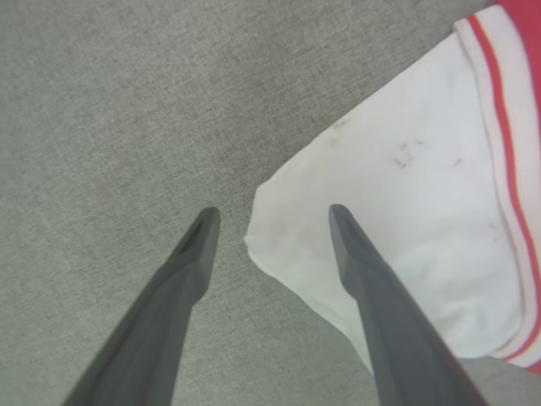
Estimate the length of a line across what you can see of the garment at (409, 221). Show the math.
Real size ≈ 12.8 cm
Edges: (335, 123), (503, 344)
Size in pixels = √((503 - 335)² + (344 - 123)²) = 278 px
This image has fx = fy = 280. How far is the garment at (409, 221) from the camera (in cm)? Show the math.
Depth = focal length · real size / size in pixels = 280 · 12.8 / 278 = 12.9 cm
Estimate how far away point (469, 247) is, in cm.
12.1
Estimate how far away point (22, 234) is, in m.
0.14
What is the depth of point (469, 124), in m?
0.12
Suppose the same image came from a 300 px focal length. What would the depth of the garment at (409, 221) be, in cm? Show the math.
Depth = focal length · real size / size in pixels = 300 · 12.8 / 278 = 13.8 cm
